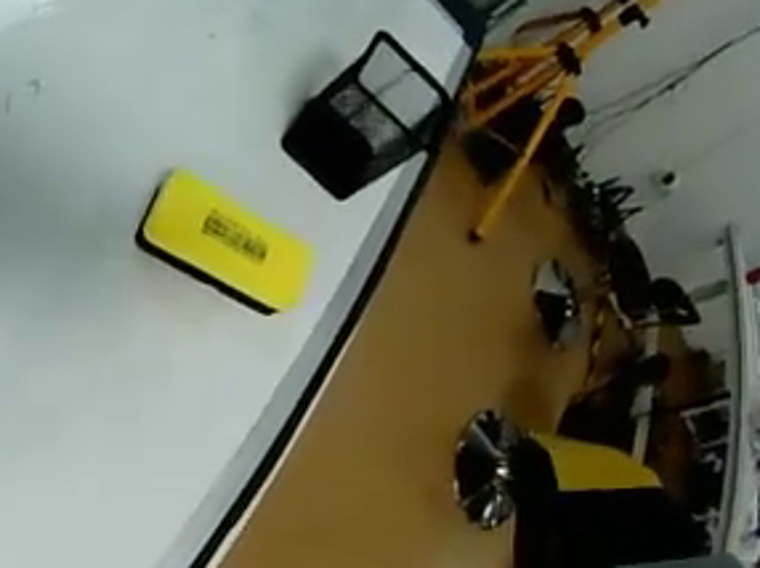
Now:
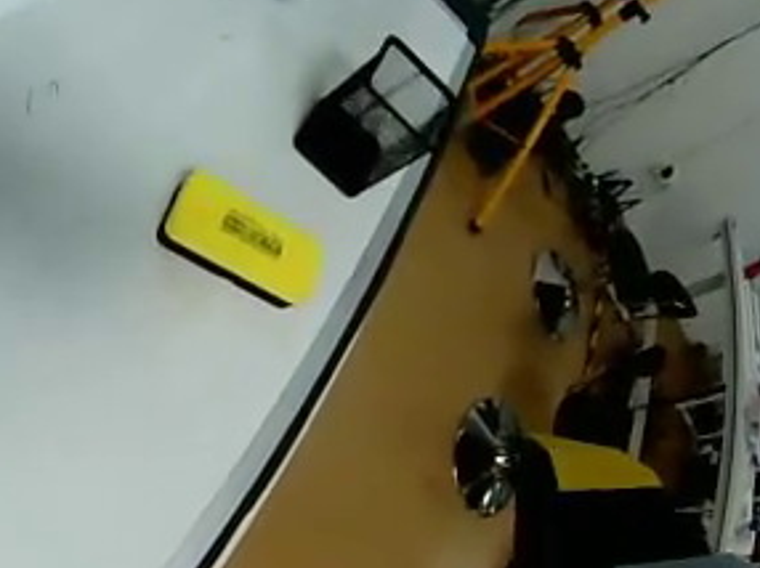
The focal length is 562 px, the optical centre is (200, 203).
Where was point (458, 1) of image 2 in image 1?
[454, 3]
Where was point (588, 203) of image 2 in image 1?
[589, 211]
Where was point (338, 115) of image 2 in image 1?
[328, 114]
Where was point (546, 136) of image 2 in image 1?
[545, 144]
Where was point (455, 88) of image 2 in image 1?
[451, 89]
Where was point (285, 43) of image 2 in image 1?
[272, 41]
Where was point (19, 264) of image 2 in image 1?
out of view
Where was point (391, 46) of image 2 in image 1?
[381, 42]
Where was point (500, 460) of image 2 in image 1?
[502, 472]
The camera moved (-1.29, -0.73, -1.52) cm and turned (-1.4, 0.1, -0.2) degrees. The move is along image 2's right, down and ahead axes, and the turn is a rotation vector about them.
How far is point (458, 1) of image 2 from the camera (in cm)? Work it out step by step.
Match in image 1: (454, 3)
Lens distortion: too large to triangulate
Depth ~ 69.5 cm
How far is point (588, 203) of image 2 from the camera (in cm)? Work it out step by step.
Match in image 1: (589, 211)
Lens distortion: too large to triangulate
Depth ~ 218.0 cm
